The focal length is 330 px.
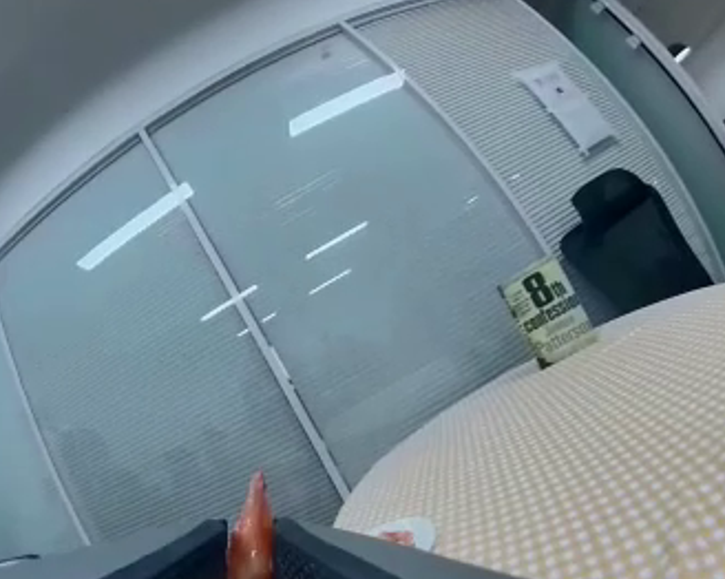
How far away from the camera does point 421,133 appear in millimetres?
1398

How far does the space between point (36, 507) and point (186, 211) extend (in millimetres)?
1508

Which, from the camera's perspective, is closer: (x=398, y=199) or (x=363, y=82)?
(x=398, y=199)

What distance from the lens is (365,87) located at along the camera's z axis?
1439 mm

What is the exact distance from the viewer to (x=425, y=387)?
1.149 meters

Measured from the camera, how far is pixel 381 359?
1155mm

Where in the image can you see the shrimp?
(248,560)

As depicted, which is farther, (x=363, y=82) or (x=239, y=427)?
(x=363, y=82)

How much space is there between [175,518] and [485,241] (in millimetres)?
1552

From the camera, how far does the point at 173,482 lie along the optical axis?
94.0 centimetres

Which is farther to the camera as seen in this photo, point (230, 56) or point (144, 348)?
point (230, 56)

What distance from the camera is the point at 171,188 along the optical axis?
4.036ft

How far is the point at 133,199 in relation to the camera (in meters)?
1.200

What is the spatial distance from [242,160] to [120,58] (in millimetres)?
1077

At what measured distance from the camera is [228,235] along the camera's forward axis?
1.204 meters

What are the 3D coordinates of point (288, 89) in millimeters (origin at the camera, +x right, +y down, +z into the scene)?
(-272, -893, 1406)

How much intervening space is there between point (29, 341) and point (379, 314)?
4.938 feet

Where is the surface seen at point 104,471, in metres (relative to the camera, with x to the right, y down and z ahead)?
(-0.966, 0.696, 0.899)
